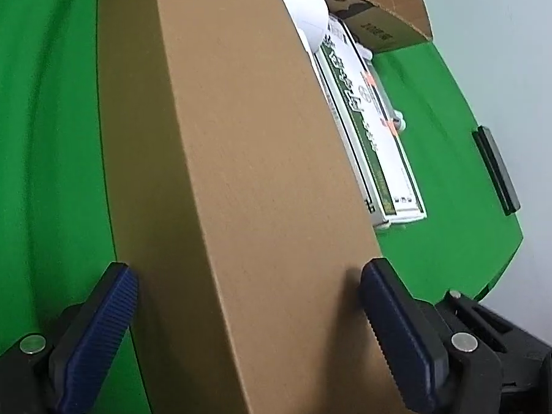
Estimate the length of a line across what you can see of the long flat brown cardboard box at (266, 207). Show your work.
Actual size ~ 9.5 cm
Endpoints: (115, 244), (358, 185)
Apparent size = sqrt((358 - 115)**2 + (244 - 185)**2) = 250 px
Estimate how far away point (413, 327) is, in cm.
7.7
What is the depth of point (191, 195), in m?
0.104
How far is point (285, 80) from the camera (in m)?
0.149
